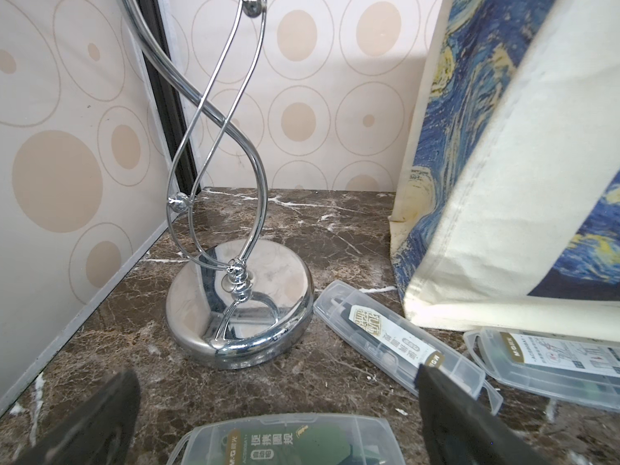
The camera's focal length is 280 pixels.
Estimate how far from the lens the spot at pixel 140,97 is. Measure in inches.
About 15.4 inches.

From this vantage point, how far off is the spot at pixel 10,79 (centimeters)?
About 21.8 centimeters.

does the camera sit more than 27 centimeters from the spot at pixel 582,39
No.

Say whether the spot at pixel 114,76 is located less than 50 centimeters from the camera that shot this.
Yes.

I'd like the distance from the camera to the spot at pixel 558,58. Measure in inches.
About 5.1 inches.

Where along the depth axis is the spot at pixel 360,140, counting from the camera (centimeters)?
About 46.3 centimeters.

